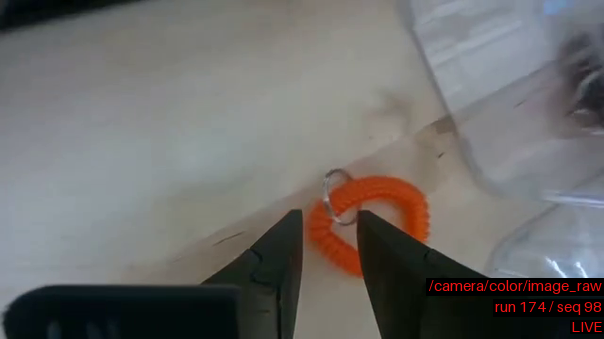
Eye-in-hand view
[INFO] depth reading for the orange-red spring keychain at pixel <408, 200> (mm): 144
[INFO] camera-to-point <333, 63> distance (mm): 144
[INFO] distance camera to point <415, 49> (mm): 159
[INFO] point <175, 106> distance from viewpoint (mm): 121
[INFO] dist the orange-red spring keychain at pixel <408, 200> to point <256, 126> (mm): 78
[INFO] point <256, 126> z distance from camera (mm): 130
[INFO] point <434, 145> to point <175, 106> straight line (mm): 125
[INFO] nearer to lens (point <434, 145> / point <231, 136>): point <231, 136>
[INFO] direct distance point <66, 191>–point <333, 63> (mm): 120
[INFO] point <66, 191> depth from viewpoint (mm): 107
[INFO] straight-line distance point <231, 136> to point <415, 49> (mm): 107
